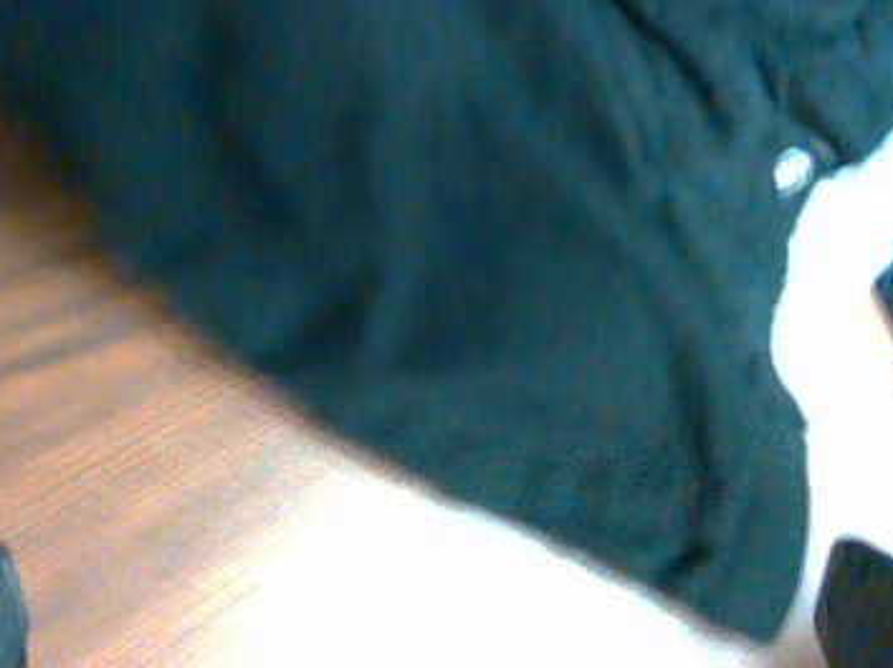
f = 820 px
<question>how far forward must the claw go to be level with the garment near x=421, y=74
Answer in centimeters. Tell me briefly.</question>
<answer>19.9 cm in the pointing direction.</answer>
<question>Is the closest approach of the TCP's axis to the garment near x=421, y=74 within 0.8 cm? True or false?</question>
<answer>False</answer>
